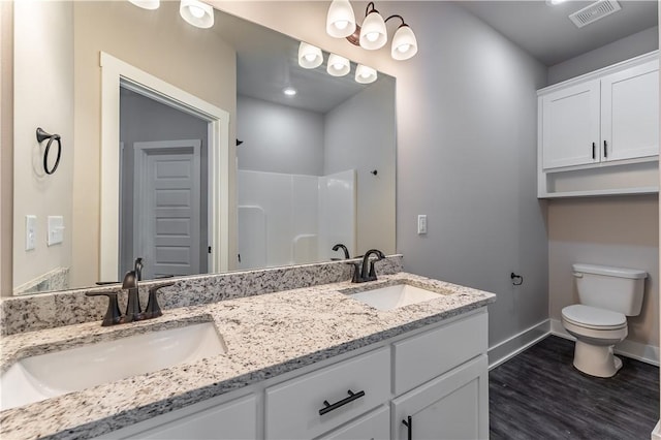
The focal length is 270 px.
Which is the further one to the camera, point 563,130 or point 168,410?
point 563,130

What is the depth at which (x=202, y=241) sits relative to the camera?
3.55ft

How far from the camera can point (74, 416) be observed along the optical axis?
446 mm

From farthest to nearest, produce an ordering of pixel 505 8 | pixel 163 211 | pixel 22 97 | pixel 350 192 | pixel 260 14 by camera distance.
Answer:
pixel 505 8
pixel 350 192
pixel 260 14
pixel 163 211
pixel 22 97

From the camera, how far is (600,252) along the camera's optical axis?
232 cm

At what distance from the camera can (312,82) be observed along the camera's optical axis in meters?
1.37

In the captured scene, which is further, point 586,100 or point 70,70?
point 586,100

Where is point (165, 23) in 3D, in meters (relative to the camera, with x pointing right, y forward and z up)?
(-0.61, 1.00, 0.72)

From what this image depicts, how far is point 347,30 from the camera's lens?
1.26 metres

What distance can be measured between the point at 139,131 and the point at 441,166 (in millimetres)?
1634

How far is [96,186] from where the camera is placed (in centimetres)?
89

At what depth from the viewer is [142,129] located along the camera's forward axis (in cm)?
96

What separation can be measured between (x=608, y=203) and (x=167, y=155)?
321cm

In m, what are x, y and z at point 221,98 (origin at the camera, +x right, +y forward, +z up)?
(-0.45, 1.13, 0.51)

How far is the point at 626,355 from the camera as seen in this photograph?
2.17 meters

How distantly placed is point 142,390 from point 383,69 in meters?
1.72

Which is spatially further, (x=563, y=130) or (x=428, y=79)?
(x=563, y=130)

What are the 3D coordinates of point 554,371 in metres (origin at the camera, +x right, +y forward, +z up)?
(1.62, 1.97, -1.10)

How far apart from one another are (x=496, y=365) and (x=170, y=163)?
2480 millimetres

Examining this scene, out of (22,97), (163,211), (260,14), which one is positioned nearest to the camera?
(22,97)

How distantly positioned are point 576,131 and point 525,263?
1.16 metres

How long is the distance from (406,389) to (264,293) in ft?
2.10

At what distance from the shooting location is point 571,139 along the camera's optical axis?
2260mm
